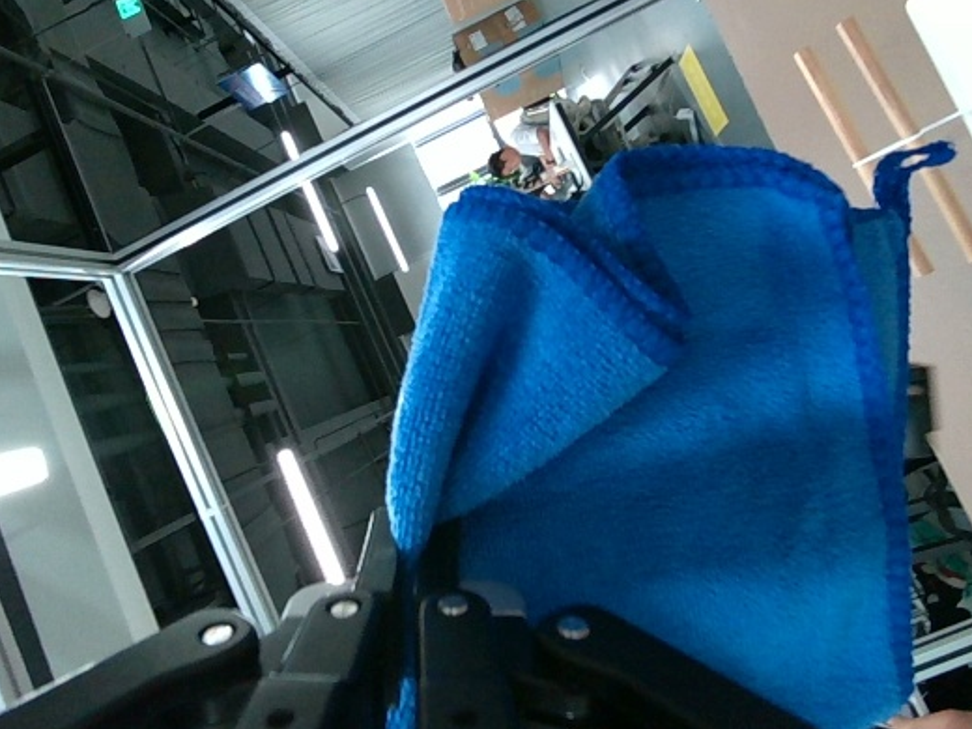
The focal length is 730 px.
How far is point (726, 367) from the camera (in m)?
0.156
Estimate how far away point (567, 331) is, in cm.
14.4
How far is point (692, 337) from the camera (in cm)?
15.6
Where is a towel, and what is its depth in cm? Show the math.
Position in the image: (653, 402)
Opposite edges: (400, 400), (901, 437)
Apparent size = √((901 − 400)² + (437 − 400)²) = 502 px
Actual size ≈ 10.7 cm
Distance = focal length × actual size / apparent size = 730 × 10.7 / 502 = 15.6 cm
